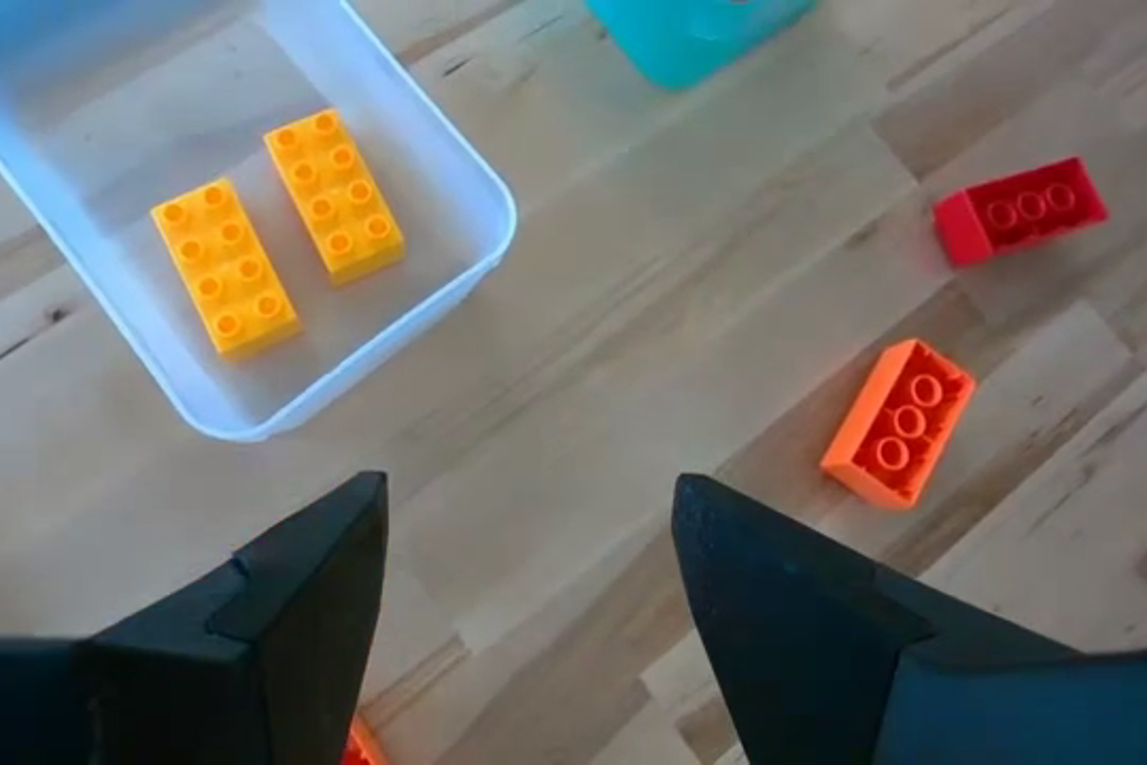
If the robot kept only the right half of the image, would the orange block @ (x=903, y=417) still be visible?
A. yes
B. no
=> A
If the robot visits the orange block @ (x=903, y=417) first and then the yellow studded block @ (x=317, y=158), which way does it travel between them, right or left?
A. left
B. right
=> A
Which way should the yellow studded block @ (x=317, y=158) slide to reach the nearer side edge of the photo, left or right?
A. left
B. right
=> A
